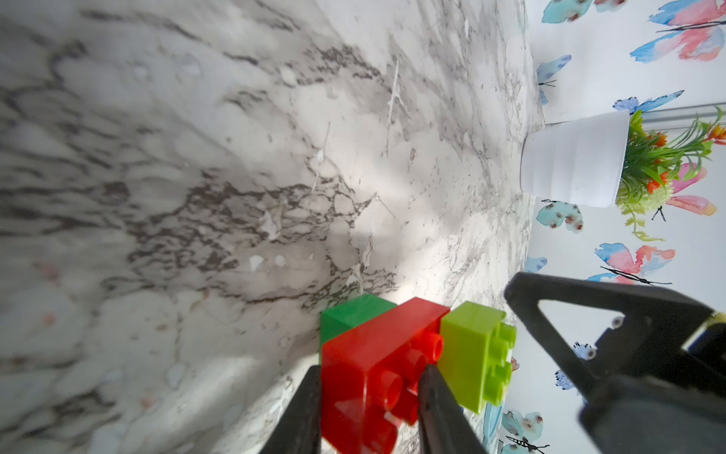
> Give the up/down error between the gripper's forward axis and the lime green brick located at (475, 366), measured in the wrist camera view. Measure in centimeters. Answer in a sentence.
Moving 0.8 centimetres up aligns it.
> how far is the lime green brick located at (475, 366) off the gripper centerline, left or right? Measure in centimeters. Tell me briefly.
About 3.8 centimetres right, I think.
